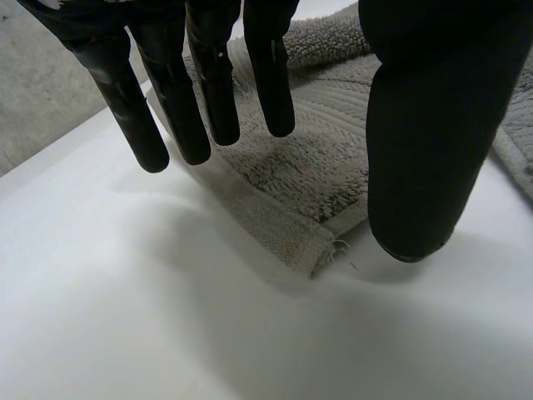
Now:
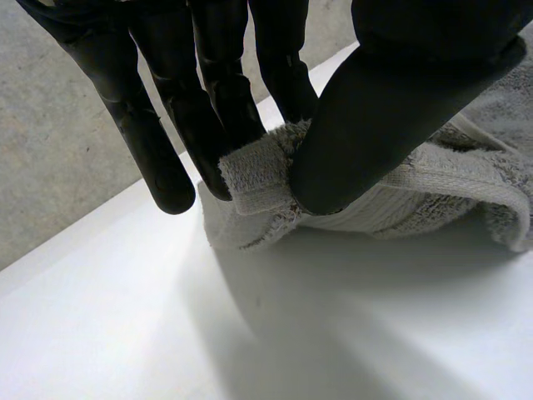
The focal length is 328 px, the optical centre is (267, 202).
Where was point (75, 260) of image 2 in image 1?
out of view
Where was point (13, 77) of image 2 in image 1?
out of view
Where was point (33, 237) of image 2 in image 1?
out of view
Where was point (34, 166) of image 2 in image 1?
out of view
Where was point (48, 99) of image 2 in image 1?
out of view
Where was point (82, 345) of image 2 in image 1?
out of view
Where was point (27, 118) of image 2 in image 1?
out of view
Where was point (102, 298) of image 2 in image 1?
out of view
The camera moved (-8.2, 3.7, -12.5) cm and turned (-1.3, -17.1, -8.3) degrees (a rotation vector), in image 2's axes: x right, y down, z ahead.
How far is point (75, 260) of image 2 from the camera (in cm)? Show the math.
Match in image 1: out of view, so can't triangulate
Depth ≈ 44.8 cm
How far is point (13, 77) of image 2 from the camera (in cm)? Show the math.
Match in image 1: out of view, so can't triangulate
Depth ≈ 52.9 cm
